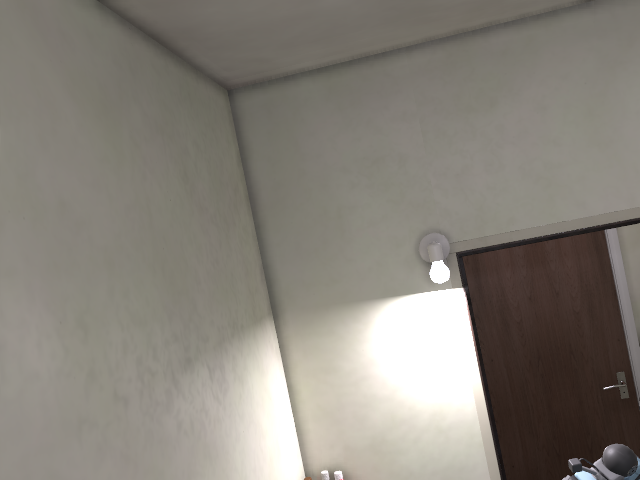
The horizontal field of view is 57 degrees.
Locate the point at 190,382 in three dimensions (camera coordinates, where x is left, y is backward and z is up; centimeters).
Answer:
(24.7, -112.9, -27.2)

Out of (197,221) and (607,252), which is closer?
(197,221)

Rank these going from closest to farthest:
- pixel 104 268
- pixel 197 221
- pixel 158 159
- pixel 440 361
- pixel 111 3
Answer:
pixel 104 268
pixel 111 3
pixel 158 159
pixel 197 221
pixel 440 361

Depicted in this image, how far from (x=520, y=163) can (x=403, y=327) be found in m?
0.58

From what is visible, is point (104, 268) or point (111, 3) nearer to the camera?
point (104, 268)

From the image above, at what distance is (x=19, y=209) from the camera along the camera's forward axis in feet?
2.40

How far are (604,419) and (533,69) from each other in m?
2.42

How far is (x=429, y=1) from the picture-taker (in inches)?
55.06

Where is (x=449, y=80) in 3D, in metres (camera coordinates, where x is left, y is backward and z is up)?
(-0.376, -1.717, 0.463)

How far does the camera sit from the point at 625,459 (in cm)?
140.8

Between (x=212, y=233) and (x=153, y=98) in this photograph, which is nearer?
(x=153, y=98)

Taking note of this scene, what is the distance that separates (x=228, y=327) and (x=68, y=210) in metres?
0.63

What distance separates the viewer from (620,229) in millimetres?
3263

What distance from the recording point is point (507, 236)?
1.71 metres

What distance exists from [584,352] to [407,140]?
2.19m

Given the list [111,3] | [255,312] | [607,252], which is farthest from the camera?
[607,252]

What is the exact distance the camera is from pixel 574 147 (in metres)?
1.67

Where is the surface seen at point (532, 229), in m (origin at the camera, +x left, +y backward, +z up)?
(-0.611, -1.699, 0.030)

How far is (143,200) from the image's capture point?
3.553 feet

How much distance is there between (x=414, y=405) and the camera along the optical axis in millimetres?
1770

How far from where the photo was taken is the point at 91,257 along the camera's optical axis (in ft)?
2.86

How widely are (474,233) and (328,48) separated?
669 mm

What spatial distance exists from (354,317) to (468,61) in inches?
32.29
